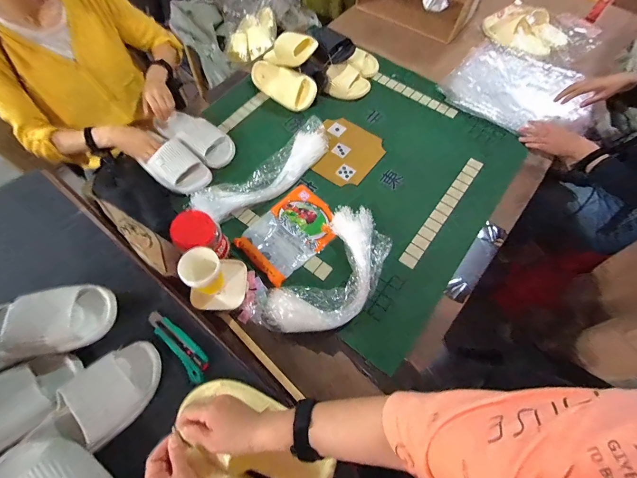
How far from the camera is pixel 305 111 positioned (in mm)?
978

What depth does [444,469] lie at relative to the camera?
258 mm

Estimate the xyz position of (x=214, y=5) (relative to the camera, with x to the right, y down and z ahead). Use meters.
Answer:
(-0.414, -0.931, 1.234)

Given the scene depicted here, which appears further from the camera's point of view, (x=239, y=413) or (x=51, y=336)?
(x=51, y=336)

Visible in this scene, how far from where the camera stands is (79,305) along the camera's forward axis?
532 mm

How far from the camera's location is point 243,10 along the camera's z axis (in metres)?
1.238

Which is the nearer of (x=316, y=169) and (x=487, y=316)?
(x=316, y=169)

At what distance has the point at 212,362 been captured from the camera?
0.539m

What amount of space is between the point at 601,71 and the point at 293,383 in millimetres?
1483

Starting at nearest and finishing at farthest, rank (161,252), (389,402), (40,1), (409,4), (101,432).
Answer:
(389,402)
(101,432)
(161,252)
(40,1)
(409,4)

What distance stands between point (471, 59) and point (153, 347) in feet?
3.956

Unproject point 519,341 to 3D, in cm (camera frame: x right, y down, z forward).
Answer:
(79.8, 40.8, 122.9)

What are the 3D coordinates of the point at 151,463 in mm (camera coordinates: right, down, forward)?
(-226, 302, 416)

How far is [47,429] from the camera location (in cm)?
45.8

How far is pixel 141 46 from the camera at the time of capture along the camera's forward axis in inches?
37.37

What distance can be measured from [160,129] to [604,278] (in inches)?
53.69

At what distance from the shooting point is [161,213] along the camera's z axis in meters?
0.776

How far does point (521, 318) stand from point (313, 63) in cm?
118.7

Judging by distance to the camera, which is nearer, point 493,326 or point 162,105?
point 162,105

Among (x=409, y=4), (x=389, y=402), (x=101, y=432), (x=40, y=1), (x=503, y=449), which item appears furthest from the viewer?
(x=409, y=4)

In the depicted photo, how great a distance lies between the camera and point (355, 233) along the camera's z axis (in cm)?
72.5

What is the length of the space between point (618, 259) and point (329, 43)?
1056 mm

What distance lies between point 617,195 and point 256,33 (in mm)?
1327
